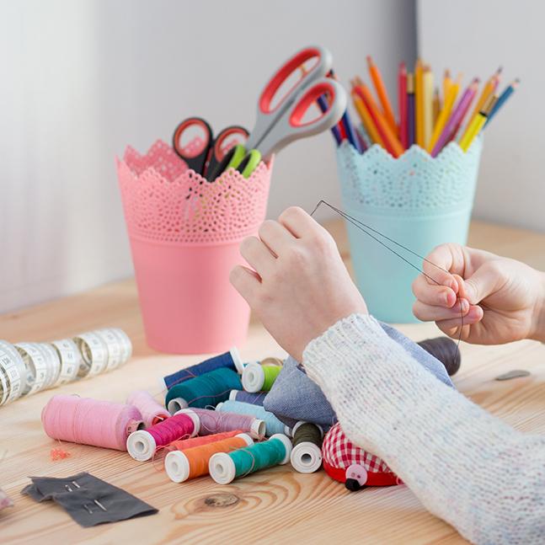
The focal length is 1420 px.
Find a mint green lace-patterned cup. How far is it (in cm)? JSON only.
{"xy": [404, 216], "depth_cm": 124.9}
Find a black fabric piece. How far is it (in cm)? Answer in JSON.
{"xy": [88, 499], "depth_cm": 95.0}
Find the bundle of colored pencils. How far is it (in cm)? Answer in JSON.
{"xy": [424, 110], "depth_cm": 128.7}
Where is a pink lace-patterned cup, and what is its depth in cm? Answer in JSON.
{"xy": [189, 247], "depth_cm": 117.7}
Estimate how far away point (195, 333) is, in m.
1.202
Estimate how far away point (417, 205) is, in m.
1.246
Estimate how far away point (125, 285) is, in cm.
138.3
